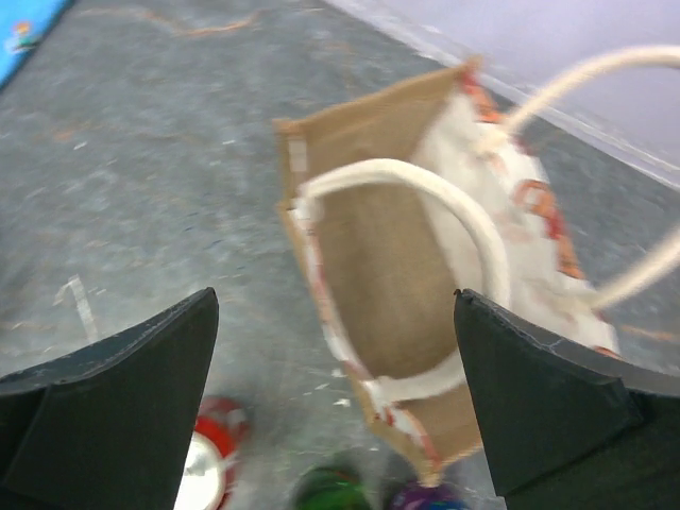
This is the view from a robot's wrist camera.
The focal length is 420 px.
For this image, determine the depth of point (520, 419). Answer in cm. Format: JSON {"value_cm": 9.7}
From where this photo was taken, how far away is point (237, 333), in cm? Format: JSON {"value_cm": 35.6}
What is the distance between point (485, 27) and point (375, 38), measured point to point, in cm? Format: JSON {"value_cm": 11.0}
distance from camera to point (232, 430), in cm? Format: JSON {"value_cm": 26.7}
